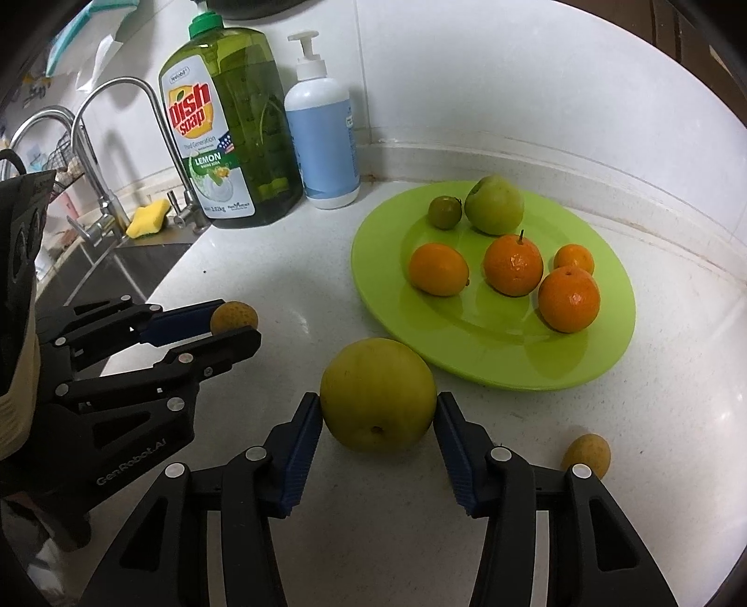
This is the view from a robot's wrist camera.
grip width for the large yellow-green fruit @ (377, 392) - 46 mm
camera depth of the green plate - 157 mm
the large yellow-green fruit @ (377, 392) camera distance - 102 mm
